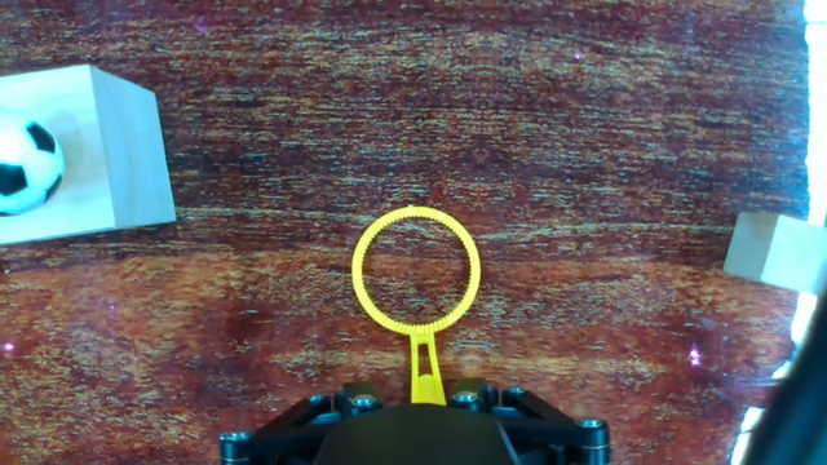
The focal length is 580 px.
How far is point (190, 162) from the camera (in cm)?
26.7
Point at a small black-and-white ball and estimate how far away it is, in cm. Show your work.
Location: (26, 164)
Endpoints: (32, 119), (32, 209)
Apparent span = 209 − 119 = 90 px
True span ≈ 2.9 cm
Distance from the camera = focal length × true span / apparent span = 580 × 2.9 / 90 = 18.7 cm
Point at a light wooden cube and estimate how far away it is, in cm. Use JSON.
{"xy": [111, 154], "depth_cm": 21.4}
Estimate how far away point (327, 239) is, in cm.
27.2
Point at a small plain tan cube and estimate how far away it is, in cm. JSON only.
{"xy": [772, 249], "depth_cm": 25.0}
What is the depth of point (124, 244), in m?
0.268
